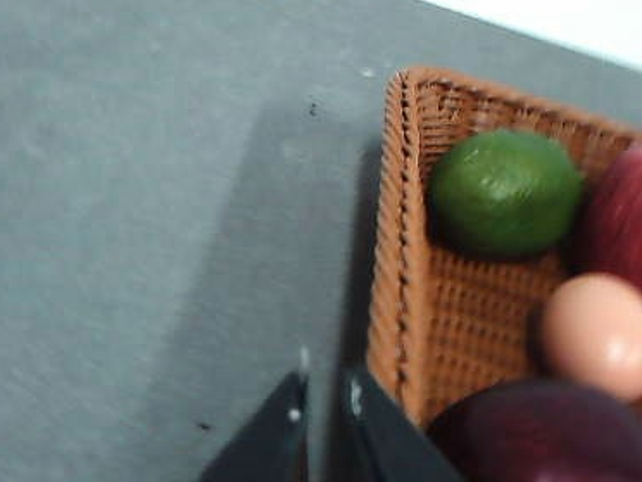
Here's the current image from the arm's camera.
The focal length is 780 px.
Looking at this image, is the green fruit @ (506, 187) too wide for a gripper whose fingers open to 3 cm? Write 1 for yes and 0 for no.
1
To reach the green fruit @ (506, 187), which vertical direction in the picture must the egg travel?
up
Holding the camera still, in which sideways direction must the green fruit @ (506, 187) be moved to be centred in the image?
left
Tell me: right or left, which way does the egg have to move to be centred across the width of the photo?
left
